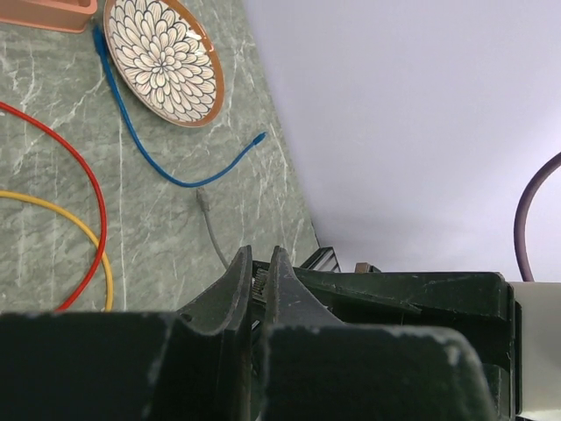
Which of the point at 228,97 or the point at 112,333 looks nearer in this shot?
the point at 112,333

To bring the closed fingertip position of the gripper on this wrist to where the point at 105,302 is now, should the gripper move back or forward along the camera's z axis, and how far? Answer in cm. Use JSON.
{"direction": "forward", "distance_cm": 23.8}

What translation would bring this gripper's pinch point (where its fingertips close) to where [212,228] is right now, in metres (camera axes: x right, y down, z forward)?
(-0.100, 0.007, 0.397)

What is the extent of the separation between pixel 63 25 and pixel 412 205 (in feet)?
2.19

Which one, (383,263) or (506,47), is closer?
(506,47)

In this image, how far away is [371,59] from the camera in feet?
2.24

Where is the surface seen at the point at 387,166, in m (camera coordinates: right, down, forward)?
(0.231, -0.100, 0.735)

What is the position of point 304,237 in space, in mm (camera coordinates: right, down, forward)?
(57, 55, 776)

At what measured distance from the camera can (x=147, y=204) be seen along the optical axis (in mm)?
456

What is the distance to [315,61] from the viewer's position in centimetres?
73.9

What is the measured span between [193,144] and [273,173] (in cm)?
21.7

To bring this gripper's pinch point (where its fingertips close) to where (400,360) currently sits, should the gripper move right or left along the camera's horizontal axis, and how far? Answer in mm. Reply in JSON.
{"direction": "right", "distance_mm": 17}

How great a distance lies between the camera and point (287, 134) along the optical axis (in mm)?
819

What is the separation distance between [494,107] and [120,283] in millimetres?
665

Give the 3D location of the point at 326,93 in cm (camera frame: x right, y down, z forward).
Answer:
(10.3, -26.1, 74.8)

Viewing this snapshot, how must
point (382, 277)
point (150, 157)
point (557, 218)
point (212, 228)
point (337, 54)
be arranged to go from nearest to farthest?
point (382, 277)
point (150, 157)
point (212, 228)
point (557, 218)
point (337, 54)

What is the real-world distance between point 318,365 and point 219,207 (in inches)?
21.55

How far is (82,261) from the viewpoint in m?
0.38

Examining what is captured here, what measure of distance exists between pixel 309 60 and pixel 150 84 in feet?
1.28

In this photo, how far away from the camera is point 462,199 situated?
68.1 centimetres

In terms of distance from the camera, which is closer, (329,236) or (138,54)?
(138,54)

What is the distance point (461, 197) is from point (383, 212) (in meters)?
0.16

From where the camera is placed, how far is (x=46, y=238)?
0.35 m

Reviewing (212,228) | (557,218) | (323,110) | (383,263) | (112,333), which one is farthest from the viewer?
(383,263)

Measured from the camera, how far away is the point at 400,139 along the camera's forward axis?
704 millimetres

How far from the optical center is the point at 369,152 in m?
0.74

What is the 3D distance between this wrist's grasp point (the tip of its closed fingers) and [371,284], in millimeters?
58
